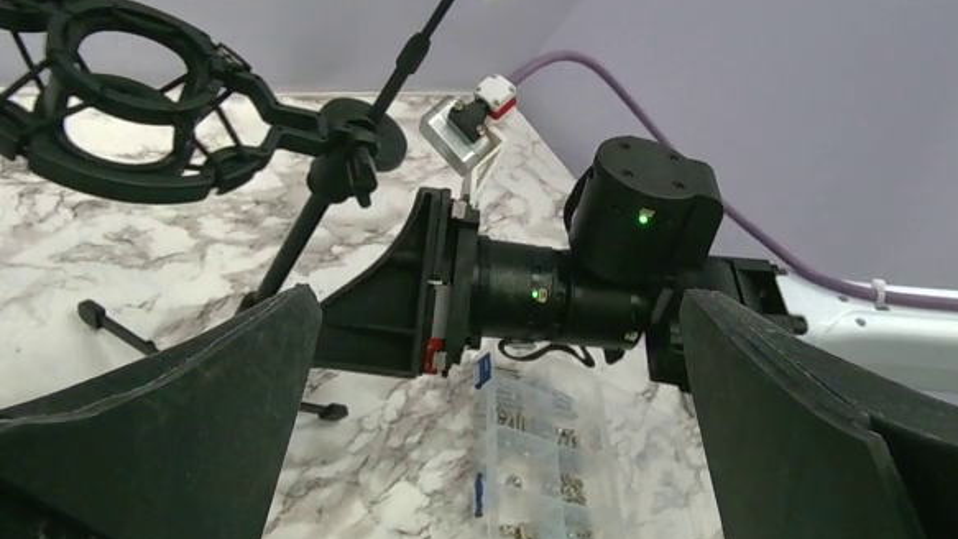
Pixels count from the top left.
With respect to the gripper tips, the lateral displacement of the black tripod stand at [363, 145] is 70 millimetres to the left.
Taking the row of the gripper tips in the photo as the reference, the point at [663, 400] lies below it.
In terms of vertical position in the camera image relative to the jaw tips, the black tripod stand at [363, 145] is further up.
